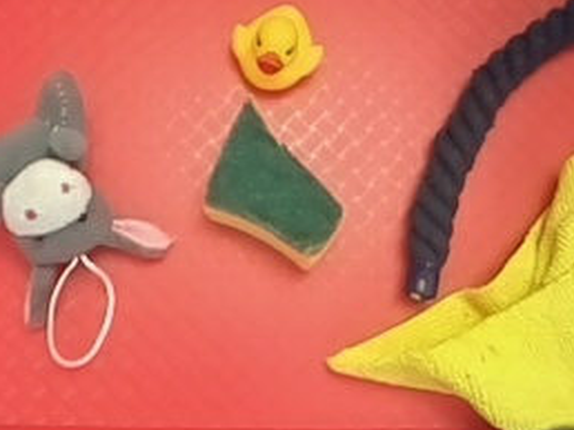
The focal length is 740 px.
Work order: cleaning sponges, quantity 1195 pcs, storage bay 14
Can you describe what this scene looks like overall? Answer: Several soft or flexible items are spread out on a reddish surface. A grey plush toy is on the left, a rubber duck and a sponge are near the middle, and a dark twisted rope-like piece and a yellow cloth are on the right.
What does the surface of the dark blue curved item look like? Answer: It has a twisted, rope-like pattern of slanting ridges.
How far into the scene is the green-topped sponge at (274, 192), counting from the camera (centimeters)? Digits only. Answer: 27.3
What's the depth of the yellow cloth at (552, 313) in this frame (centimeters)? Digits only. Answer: 27.4
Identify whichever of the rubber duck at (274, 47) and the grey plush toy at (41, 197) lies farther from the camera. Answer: rubber duck
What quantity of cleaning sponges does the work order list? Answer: 1195 pcs
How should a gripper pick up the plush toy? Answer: Close gently around its soft body and keep the white cord loop from snagging.
